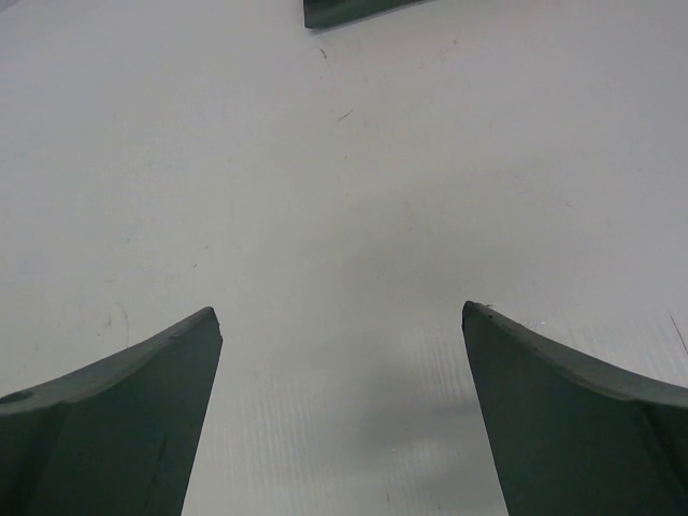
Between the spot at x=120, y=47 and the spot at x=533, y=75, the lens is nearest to the spot at x=533, y=75.
